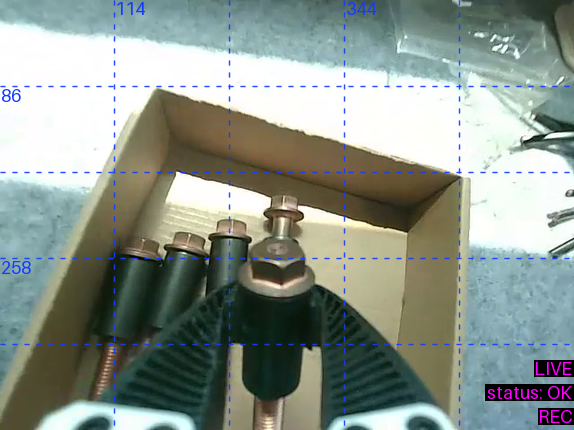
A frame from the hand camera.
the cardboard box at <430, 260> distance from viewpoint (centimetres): 19.4
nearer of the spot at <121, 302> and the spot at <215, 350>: spot at <215, 350>
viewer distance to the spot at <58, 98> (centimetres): 21.3
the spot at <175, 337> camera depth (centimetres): 9.6
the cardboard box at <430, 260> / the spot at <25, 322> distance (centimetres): 18.4
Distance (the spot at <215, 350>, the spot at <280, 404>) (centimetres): 4.6
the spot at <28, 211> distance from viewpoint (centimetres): 19.1
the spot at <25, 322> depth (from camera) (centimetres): 17.5
